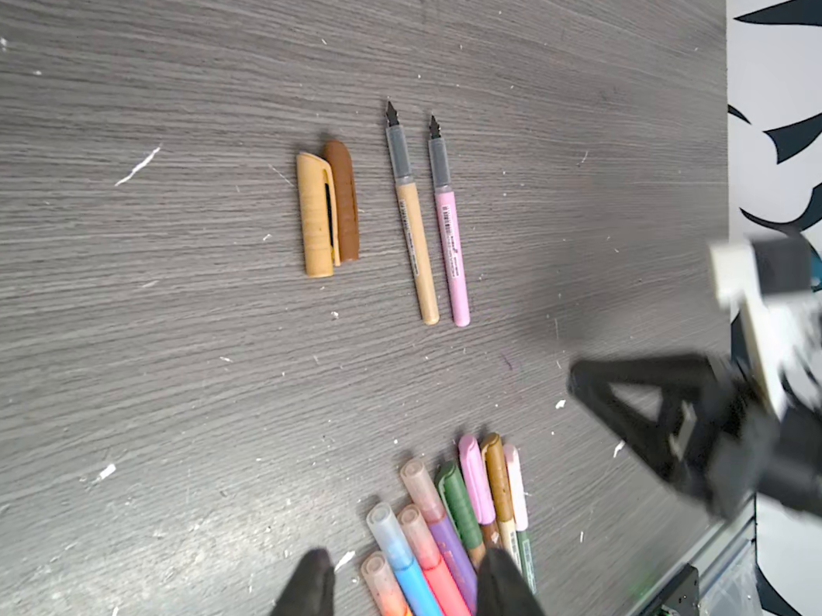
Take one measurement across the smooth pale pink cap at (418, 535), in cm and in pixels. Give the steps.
True span ≈ 3.9 cm
Edges: (405, 507), (434, 567)
Span in the image = √((434 − 405)² + (567 − 507)²) = 67 px
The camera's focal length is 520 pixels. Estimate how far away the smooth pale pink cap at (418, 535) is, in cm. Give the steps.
Distance from the camera = focal length × true span / span in the image = 520 × 3.9 / 67 = 30.3 cm
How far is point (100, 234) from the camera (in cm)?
20.7
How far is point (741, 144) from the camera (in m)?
0.691
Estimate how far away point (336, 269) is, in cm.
27.8
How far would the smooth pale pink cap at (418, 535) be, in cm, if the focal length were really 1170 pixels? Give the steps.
Distance from the camera = focal length × true span / span in the image = 1170 × 3.9 / 67 = 68.1 cm
